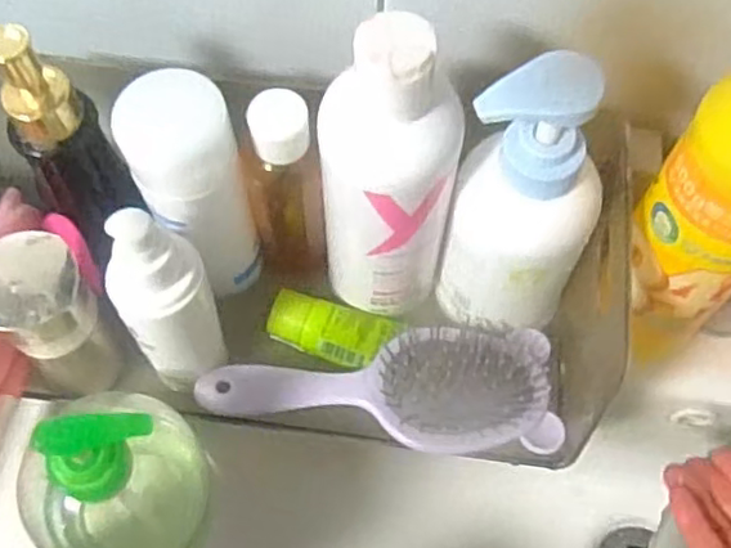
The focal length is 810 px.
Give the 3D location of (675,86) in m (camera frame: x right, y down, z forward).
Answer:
(0.144, -0.087, 0.381)

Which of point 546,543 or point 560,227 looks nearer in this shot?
point 560,227

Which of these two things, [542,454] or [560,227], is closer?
[560,227]

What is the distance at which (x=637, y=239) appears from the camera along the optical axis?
0.38 meters

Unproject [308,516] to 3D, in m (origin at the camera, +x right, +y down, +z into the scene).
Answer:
(-0.035, 0.149, 0.495)

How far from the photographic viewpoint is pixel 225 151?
0.36m

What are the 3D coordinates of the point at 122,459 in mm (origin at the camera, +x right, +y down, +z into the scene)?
(-97, 74, 319)

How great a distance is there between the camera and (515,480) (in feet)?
1.82

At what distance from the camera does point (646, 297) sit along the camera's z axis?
0.40 metres

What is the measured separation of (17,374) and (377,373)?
18.9 centimetres

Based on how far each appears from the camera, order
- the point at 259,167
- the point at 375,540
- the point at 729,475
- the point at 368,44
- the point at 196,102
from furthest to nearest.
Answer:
the point at 375,540
the point at 729,475
the point at 259,167
the point at 196,102
the point at 368,44

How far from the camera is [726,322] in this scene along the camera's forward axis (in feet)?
1.50

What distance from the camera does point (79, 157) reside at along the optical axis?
0.38m

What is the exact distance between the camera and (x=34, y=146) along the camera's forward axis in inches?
14.15

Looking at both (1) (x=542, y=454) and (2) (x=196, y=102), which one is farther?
(1) (x=542, y=454)

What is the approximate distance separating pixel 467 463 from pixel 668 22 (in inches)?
12.28

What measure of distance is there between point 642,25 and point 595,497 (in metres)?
0.33

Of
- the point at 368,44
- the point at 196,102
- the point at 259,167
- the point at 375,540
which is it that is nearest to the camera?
the point at 368,44

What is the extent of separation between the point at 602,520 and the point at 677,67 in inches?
12.58

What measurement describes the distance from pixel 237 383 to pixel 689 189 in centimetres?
23.5

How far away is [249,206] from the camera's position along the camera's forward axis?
1.340 feet

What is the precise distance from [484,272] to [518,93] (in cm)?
11.0

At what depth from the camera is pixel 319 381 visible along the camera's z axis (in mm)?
421
